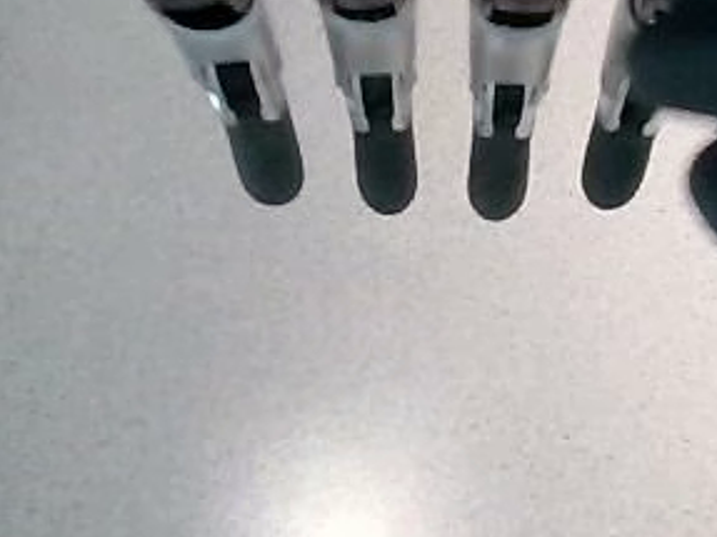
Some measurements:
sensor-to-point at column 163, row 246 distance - 64.6 cm
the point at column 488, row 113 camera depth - 18.4 cm
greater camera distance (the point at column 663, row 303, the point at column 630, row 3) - The point at column 663, row 303
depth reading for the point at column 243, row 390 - 58.1 cm
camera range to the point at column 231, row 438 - 56.2 cm
